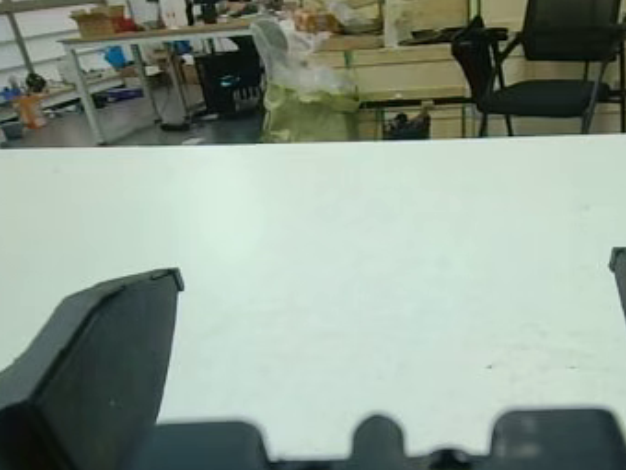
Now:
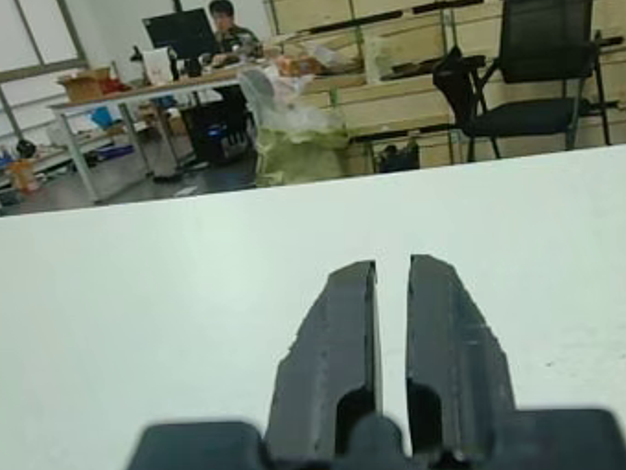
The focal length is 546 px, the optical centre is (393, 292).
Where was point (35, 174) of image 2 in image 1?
[43, 109]
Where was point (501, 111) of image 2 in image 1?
[519, 89]
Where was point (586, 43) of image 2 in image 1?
[613, 25]
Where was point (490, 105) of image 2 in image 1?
[508, 82]
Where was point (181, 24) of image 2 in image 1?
out of view
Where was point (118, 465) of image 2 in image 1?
hidden
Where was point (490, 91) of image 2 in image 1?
[510, 66]
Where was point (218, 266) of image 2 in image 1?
[174, 222]
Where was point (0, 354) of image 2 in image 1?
out of view
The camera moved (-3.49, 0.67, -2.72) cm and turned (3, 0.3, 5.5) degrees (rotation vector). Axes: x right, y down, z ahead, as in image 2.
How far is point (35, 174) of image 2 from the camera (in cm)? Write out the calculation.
In image 1: (43, 109)
Lens distortion: small
With the camera's turn undone = (43, 109) rotated by (-3, -0.3, -5.5) degrees = (30, 174)
Shift in x = 30 − 35 = -5 px, too small to triangulate
Depth ≈ 408.7 cm
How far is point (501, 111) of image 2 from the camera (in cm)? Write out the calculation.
In image 1: (519, 89)
Lens distortion: small
With the camera's turn undone = (519, 89) rotated by (-3, -0.3, -5.5) degrees = (495, 110)
Shift in x = 495 − 501 = -6 px, too small to triangulate
Depth ≈ 246.8 cm
